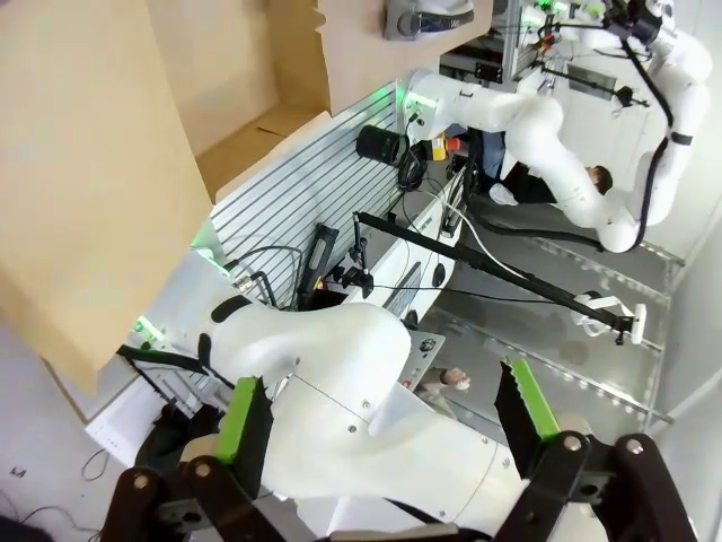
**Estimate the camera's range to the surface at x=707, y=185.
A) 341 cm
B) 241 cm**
B

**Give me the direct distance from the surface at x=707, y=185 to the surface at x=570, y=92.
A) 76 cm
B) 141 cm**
B

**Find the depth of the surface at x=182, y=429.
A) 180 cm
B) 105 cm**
B

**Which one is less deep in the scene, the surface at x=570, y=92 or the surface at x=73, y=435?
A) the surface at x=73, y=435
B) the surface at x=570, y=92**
A

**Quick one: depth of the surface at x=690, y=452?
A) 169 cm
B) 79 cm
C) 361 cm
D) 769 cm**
A

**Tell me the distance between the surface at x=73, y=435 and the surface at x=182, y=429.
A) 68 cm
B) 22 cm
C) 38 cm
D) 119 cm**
A

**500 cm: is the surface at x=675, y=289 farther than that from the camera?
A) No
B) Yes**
A

